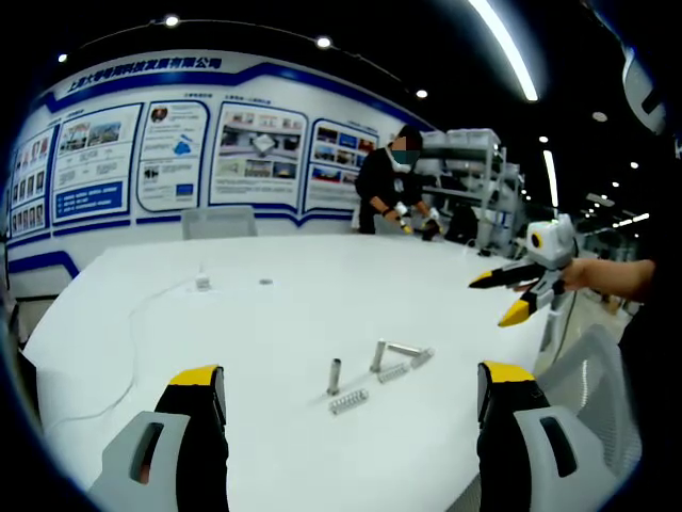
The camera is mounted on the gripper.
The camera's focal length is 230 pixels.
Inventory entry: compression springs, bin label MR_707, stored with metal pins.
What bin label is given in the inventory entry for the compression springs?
MR_707
Quick sanity check: the spot at (494,270) more than 700 millimeters out from the camera? (yes/no)
No
How far does the camera sit from the upright pin at pixel (336,376)?
252 millimeters
Depth reading at the spot at (369,304)?
536 millimeters
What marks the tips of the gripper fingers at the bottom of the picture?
Yellow tips
Is the spot at (306,401) or the spot at (214,349) the nearer one?
The spot at (306,401)
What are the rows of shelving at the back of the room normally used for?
They are used for storing and organising items.
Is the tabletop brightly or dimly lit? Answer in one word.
Brightly
